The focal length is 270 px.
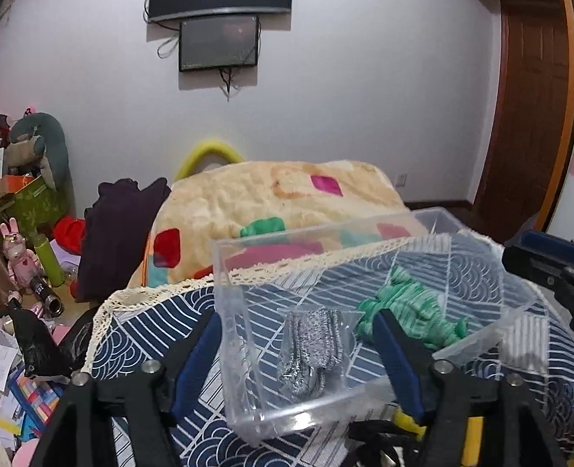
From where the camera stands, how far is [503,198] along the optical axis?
5.274ft

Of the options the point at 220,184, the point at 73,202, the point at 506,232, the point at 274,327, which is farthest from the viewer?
the point at 506,232

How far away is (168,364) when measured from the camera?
0.074 meters

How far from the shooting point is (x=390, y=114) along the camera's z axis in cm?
149.3

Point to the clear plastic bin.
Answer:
(246, 381)

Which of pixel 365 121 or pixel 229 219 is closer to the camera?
pixel 229 219

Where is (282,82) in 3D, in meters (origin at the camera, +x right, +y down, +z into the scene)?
(-0.029, -0.817, 1.271)

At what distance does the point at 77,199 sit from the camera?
4.161ft

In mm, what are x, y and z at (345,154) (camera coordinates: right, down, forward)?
(365, -498, 1586)

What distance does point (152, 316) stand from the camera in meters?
0.246

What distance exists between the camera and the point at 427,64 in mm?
1328

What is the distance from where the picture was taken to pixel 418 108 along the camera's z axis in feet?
4.929

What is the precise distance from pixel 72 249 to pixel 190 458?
2.920ft

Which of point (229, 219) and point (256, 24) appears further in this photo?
point (256, 24)

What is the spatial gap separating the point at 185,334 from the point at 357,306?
173 mm

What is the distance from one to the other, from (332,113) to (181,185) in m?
1.064

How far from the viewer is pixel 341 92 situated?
53.66 inches

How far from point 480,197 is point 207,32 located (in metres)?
2.369
